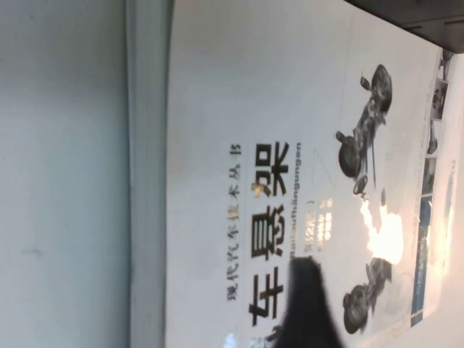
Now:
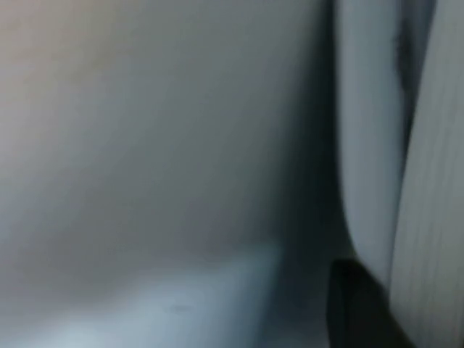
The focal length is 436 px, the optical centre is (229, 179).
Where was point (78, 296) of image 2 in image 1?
out of view
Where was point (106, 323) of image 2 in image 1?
out of view
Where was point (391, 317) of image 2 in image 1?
on the gripper
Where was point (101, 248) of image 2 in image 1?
out of view
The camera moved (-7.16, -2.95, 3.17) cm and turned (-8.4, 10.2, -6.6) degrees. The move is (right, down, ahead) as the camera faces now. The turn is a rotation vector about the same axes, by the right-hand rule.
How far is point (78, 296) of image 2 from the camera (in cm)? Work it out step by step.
Match in image 1: out of view, so can't triangulate
Estimated depth ≈ 8.5 cm
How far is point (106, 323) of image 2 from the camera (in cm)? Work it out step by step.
Match in image 1: out of view, so can't triangulate
Estimated depth ≈ 9.1 cm
